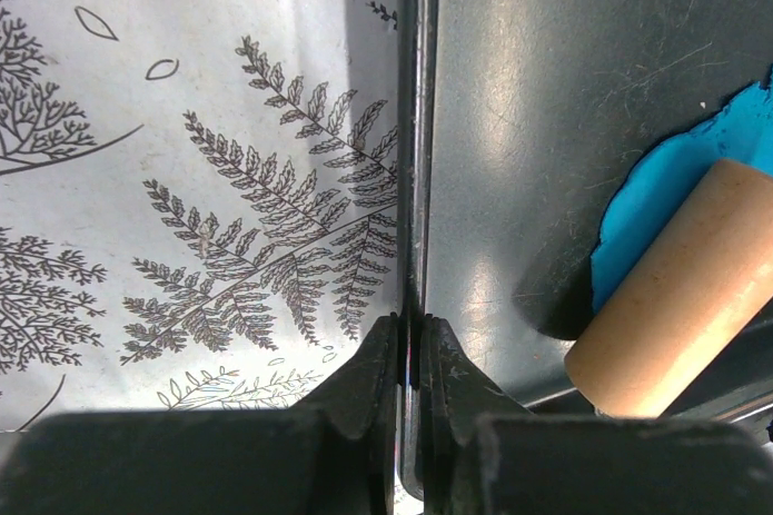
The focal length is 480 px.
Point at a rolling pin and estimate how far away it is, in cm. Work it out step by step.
Pixel: (749, 227)
Opposite edges: (649, 248), (737, 331)
Size in the image = sqrt((737 - 649)**2 + (331 - 248)**2) = 121 px
True size ~ 4.1 cm
Depth = focal length * true size / size in the image = 480 * 4.1 / 121 = 16.3 cm
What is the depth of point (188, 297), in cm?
12.6
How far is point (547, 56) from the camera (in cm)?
12.6
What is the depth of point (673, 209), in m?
0.181
